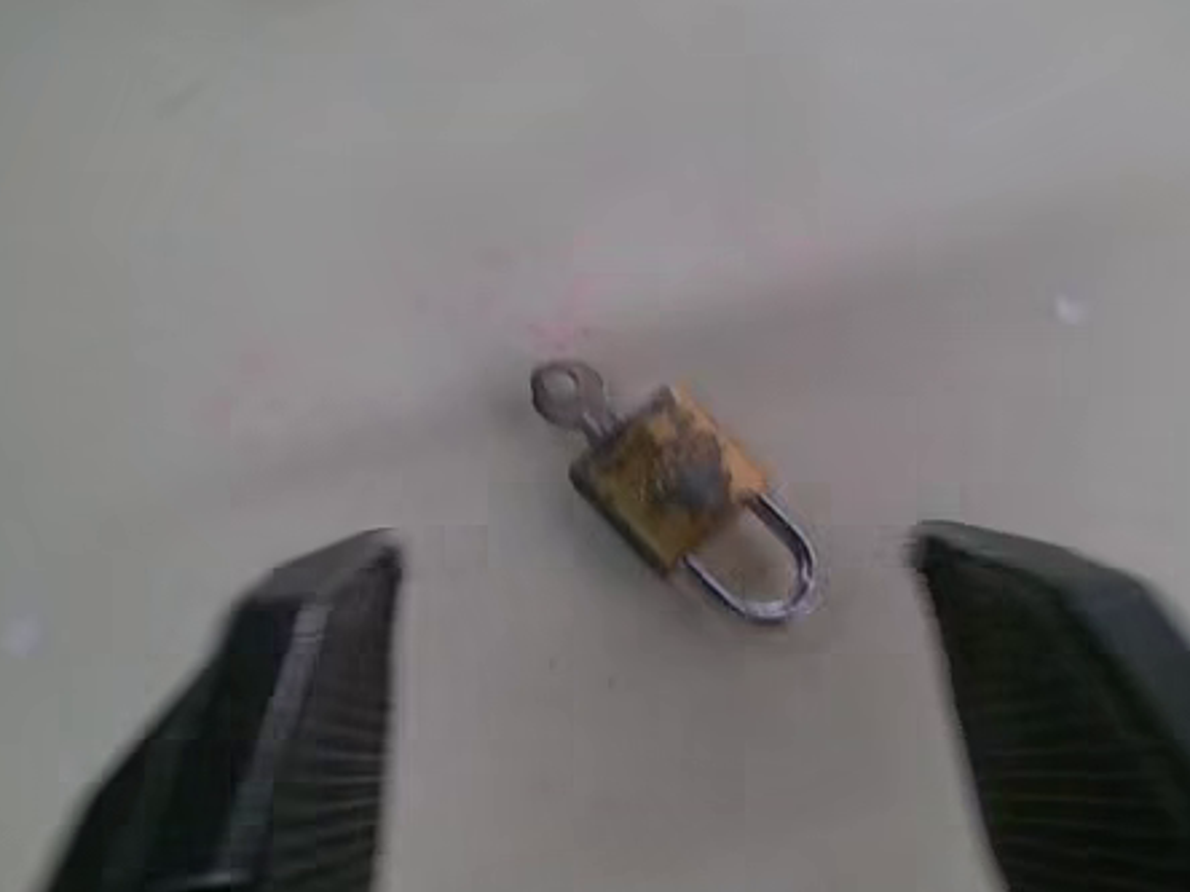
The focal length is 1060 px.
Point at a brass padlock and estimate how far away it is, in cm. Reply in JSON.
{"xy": [666, 472], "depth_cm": 16.4}
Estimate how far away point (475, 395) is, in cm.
17.7
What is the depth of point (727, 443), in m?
0.168
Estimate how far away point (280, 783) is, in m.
0.066
